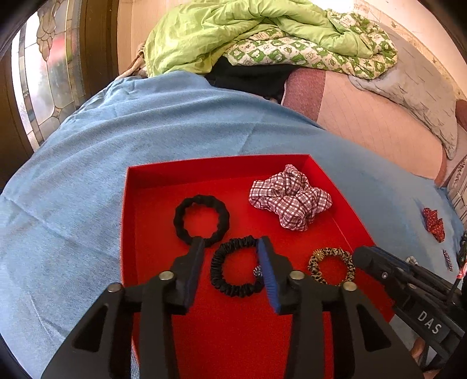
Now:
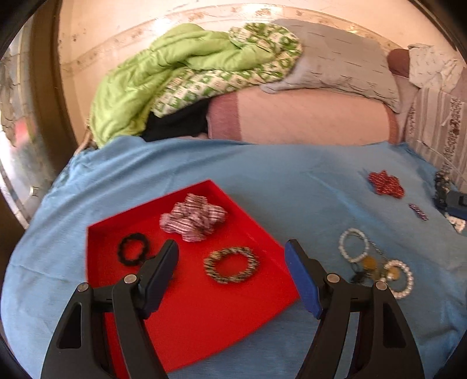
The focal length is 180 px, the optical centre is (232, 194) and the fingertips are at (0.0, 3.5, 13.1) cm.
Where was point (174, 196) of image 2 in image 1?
[264, 160]
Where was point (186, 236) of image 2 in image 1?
[288, 222]
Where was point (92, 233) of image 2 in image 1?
[134, 179]
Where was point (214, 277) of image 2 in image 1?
[321, 283]
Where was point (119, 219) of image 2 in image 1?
[178, 168]
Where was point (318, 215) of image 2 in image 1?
[390, 231]
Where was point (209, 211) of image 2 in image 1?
[318, 196]
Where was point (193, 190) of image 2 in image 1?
[293, 162]
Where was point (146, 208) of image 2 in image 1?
[220, 163]
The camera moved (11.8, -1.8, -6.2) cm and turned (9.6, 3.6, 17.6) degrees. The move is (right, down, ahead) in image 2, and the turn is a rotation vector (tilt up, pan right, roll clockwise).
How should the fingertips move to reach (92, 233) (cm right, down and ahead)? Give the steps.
Same point in image 1: (134, 179)
Lens distortion: too large to triangulate
Depth ≈ 22.3 cm
Right of the camera ≈ -22.7 cm
Down from the camera ≈ 6.4 cm
Offset = (right, down, depth) - fingertips = (-22.7, 6.4, 22.3) - (0.0, 3.5, 13.1) = (-22.7, 2.9, 9.2) cm
Between the fingers? no
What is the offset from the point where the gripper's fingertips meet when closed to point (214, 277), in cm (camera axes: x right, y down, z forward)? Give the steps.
Same point in image 1: (321, 283)
Lens distortion: too large to triangulate
Depth ≈ 19.0 cm
Right of the camera ≈ -2.0 cm
Down from the camera ≈ 9.6 cm
Offset = (right, down, depth) - fingertips = (-2.0, 9.6, 19.0) - (0.0, 3.5, 13.1) = (-2.0, 6.1, 5.9) cm
Between the fingers? no
